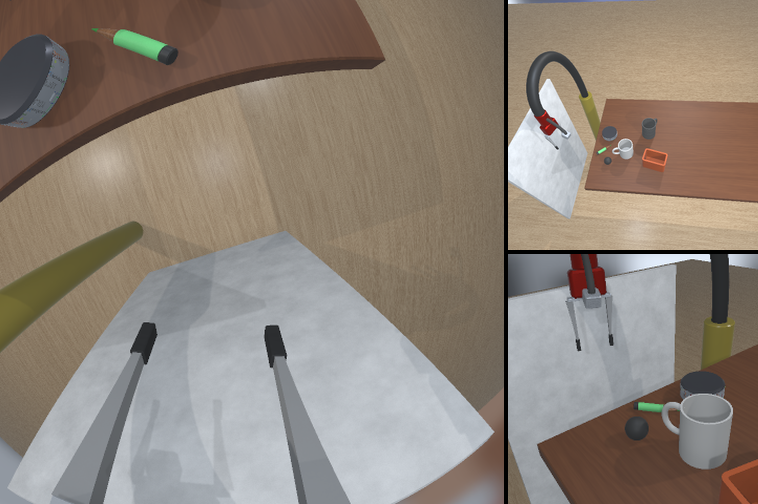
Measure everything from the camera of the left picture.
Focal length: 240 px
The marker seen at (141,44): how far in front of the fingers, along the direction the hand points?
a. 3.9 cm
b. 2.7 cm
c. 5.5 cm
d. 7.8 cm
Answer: c.
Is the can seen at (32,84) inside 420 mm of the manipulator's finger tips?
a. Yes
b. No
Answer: a.
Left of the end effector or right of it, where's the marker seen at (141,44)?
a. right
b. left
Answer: b.
